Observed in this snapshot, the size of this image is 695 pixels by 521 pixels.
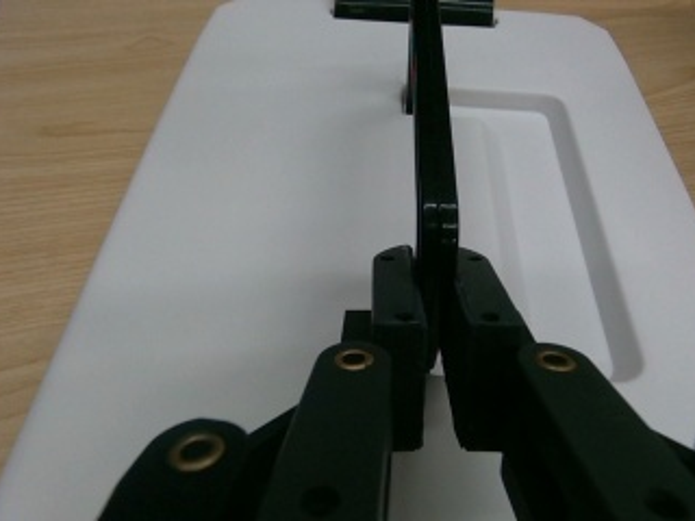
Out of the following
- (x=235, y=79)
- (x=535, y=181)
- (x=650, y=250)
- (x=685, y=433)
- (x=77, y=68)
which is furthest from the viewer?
(x=77, y=68)

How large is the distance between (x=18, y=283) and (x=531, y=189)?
0.555ft

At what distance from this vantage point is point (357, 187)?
140 millimetres

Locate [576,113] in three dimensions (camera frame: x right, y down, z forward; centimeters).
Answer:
(8.3, -5.3, 16.5)

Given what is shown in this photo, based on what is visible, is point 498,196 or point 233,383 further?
point 498,196

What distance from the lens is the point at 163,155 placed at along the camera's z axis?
5.82 inches

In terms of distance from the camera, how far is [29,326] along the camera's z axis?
5.91 inches

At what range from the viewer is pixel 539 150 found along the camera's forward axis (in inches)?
6.36

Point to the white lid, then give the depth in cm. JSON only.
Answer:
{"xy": [246, 218], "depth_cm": 12.8}

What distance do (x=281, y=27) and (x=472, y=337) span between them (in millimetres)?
168

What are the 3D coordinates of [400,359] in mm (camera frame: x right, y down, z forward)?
(9, 16, 76)

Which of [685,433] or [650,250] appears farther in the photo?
[650,250]

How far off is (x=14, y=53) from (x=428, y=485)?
260 mm

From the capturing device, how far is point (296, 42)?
0.621ft

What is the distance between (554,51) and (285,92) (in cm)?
11.0

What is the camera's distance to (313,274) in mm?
113

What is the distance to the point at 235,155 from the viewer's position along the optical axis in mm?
149

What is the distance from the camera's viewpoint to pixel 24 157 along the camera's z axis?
0.190 m
